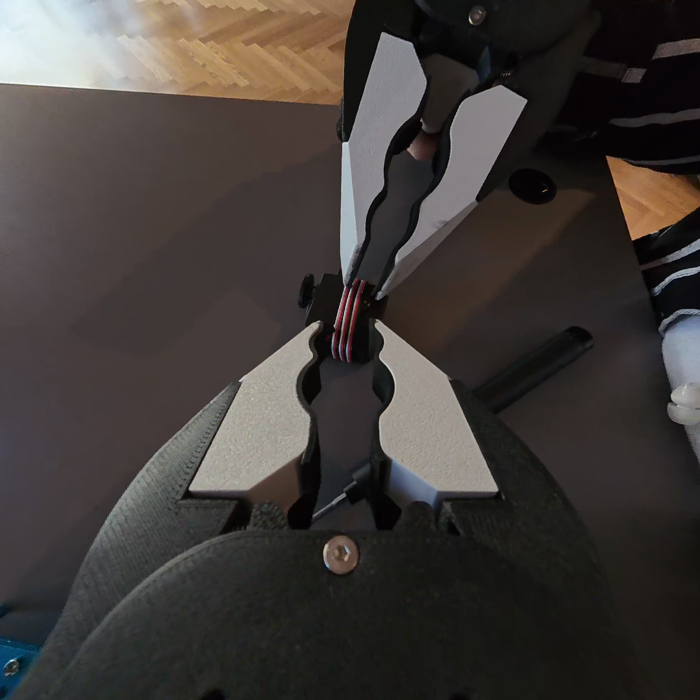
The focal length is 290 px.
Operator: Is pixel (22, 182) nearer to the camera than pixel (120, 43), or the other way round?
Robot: pixel (22, 182)
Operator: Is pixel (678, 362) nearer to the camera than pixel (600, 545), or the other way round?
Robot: pixel (600, 545)
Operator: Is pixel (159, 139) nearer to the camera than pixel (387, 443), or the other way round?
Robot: pixel (387, 443)
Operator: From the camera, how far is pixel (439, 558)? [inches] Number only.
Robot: 1.9
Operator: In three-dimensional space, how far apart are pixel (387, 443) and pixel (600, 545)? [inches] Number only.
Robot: 6.1
